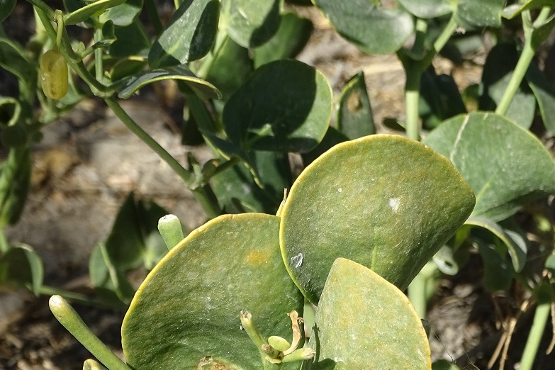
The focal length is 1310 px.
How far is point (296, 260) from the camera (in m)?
0.270
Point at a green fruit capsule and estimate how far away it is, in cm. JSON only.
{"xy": [53, 74], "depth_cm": 32.6}
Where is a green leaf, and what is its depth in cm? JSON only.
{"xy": [210, 312], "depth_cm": 27.6}
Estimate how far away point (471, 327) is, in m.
0.508
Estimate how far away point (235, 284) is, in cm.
27.4
